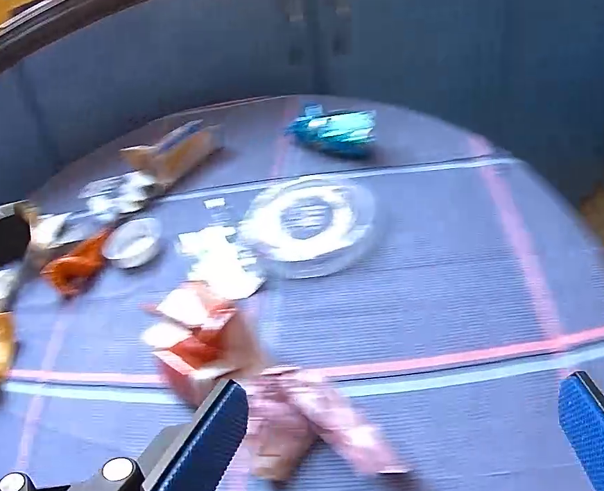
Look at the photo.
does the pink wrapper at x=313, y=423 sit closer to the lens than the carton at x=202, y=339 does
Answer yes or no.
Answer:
Yes.
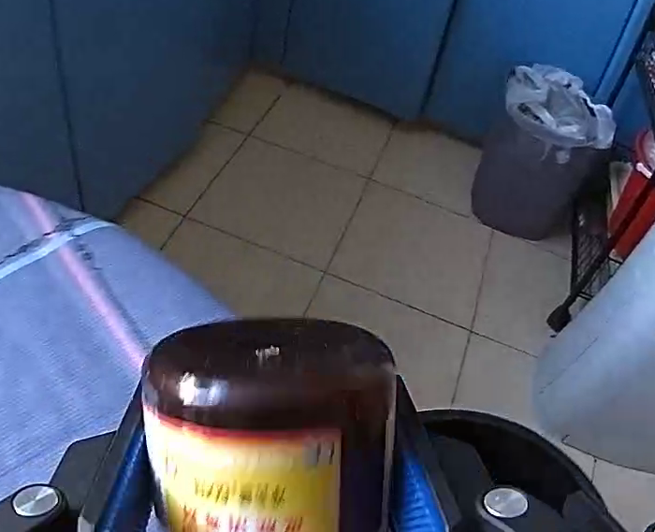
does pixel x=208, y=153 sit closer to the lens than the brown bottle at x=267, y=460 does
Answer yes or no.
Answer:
No.
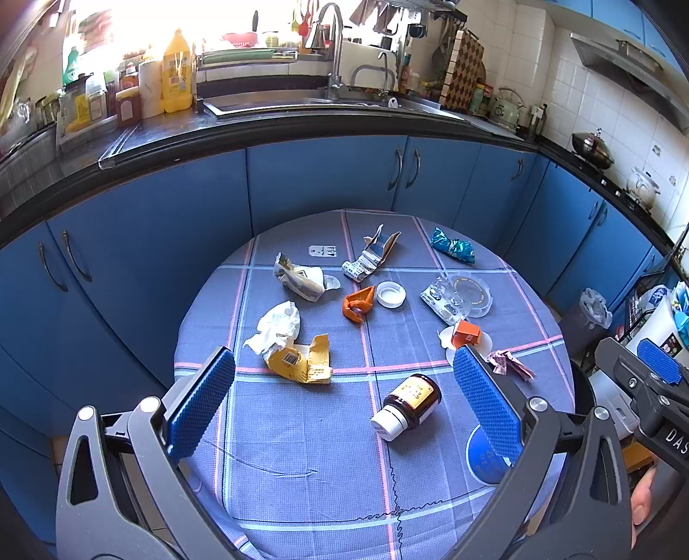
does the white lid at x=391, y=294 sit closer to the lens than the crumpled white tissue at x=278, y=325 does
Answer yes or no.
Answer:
No.
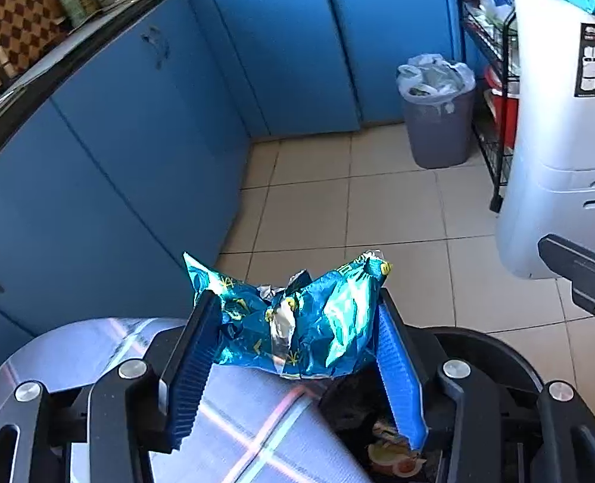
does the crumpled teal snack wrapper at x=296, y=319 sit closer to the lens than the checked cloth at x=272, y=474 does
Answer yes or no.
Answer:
Yes.
